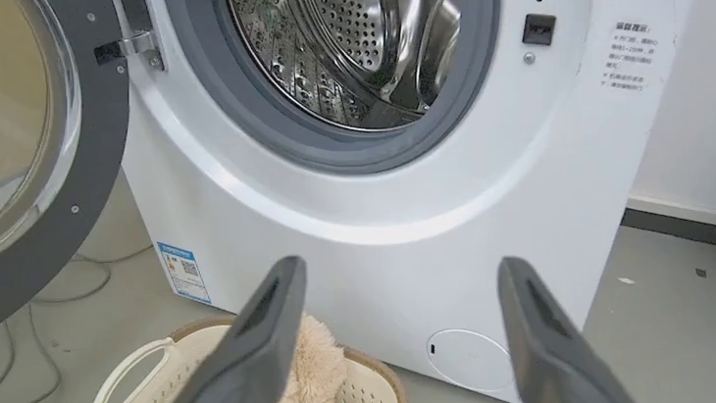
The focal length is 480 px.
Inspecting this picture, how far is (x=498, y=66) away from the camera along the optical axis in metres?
0.403

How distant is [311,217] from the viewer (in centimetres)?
58.6

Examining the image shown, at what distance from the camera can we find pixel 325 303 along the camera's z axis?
63.9 centimetres

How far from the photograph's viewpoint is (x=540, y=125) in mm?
409

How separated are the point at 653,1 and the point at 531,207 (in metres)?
0.185

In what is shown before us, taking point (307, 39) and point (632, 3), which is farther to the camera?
point (307, 39)

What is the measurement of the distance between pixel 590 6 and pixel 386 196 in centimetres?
26.4

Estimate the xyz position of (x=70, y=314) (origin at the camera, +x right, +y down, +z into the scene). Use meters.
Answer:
(-0.489, 0.193, 0.834)

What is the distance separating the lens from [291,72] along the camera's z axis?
79.1 centimetres

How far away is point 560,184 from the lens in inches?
16.10

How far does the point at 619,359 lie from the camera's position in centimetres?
67.0

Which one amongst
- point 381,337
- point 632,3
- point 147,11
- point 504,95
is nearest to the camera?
point 632,3

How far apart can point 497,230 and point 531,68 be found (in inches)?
6.05

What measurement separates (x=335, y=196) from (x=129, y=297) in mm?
510

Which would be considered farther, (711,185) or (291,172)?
(711,185)

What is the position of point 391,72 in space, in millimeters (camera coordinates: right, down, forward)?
(60, -224, 855)

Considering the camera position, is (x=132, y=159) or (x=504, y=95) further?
(x=132, y=159)

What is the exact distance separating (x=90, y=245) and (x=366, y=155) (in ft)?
2.441

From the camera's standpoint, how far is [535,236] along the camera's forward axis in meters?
0.448

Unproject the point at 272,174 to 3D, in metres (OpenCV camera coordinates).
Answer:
(-0.100, -0.032, 0.580)

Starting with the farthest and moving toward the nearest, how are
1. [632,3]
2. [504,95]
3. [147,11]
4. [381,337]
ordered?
[381,337] > [147,11] > [504,95] > [632,3]

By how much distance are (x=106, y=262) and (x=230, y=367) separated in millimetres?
989

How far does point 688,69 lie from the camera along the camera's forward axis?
75.1 centimetres
